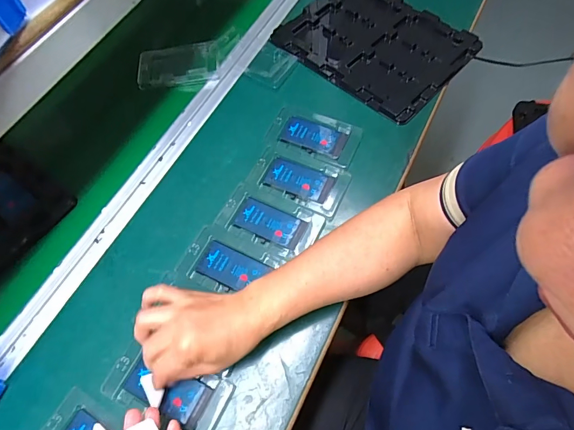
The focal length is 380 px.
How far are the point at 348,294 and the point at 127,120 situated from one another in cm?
52.3

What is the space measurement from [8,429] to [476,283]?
47.6cm

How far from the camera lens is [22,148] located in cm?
55.7

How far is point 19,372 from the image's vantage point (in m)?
0.431

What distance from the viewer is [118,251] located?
1.573 feet

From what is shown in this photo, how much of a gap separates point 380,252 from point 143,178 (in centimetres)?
34.3

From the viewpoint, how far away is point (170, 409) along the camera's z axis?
15.65 inches

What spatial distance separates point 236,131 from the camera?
565mm

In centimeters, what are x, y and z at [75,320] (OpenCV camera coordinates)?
(-24.6, 12.3, 44.9)

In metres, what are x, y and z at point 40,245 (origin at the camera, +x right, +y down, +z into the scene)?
(-0.320, 0.040, 0.503)

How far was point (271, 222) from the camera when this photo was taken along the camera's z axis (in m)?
0.487

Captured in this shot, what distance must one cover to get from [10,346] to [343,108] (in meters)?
0.521

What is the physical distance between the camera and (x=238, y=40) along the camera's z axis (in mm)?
627

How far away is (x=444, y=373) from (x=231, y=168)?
14.44 inches

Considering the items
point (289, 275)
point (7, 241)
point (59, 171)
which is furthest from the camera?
point (59, 171)

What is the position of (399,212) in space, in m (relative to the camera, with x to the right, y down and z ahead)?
(0.124, -0.003, 0.418)

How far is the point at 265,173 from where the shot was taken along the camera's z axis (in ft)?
1.698

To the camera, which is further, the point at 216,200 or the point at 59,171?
the point at 59,171

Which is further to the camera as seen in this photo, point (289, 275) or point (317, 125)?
point (317, 125)

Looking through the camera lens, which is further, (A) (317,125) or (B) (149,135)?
(B) (149,135)

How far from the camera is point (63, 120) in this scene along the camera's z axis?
604mm

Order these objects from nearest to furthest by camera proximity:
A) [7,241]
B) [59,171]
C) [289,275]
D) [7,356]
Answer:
1. [289,275]
2. [7,356]
3. [7,241]
4. [59,171]

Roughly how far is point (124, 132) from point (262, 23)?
1.006 feet
